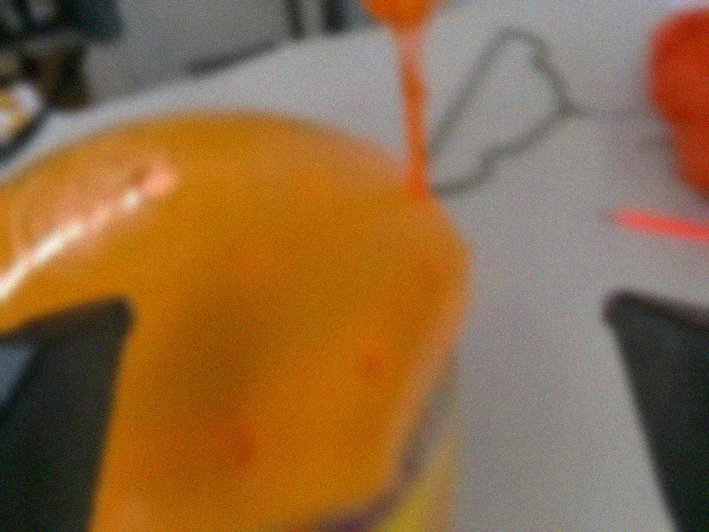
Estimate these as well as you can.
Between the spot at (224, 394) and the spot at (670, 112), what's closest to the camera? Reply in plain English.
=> In the depth comparison of the spot at (224, 394) and the spot at (670, 112), the closer one is the spot at (224, 394).
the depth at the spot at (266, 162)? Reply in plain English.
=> In camera coordinates, the spot at (266, 162) has a depth of 0.162 m.
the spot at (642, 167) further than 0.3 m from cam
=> Yep
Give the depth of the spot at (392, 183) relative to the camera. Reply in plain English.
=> From the viewpoint of this photo, the spot at (392, 183) is 0.170 m away.
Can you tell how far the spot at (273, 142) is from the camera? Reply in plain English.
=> From the viewpoint of this photo, the spot at (273, 142) is 0.168 m away.
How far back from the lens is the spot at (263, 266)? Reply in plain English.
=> From the lens, the spot at (263, 266) is about 0.141 m away.
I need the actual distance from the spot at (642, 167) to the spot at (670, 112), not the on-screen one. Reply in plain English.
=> From the spot at (642, 167) to the spot at (670, 112) it is 0.042 m.
